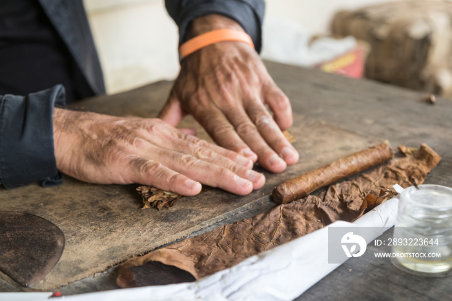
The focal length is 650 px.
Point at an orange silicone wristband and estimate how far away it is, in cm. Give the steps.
Pixel: (213, 39)
Edges: (179, 47), (246, 33)
Size in pixels = √((246 − 179)² + (47 − 33)²) = 68 px
Physical size ≈ 7.5 cm
Depth = focal length × physical size / size in pixels = 650 × 7.5 / 68 = 71.7 cm
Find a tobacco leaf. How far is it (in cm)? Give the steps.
Pixel: (287, 219)
Edges: (119, 283), (440, 159)
Size in pixels = √((440 − 119)² + (283 − 159)²) = 344 px
Physical size ≈ 27.0 cm
Depth = focal length × physical size / size in pixels = 650 × 27.0 / 344 = 51.0 cm
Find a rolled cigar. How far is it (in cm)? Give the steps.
Pixel: (332, 172)
Edges: (274, 197), (391, 149)
Size in pixels = √((391 − 274)² + (197 − 149)²) = 126 px
Physical size ≈ 10.8 cm
Depth = focal length × physical size / size in pixels = 650 × 10.8 / 126 = 55.7 cm
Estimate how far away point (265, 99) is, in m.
0.66
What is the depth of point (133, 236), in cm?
50.2
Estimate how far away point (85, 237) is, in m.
0.50
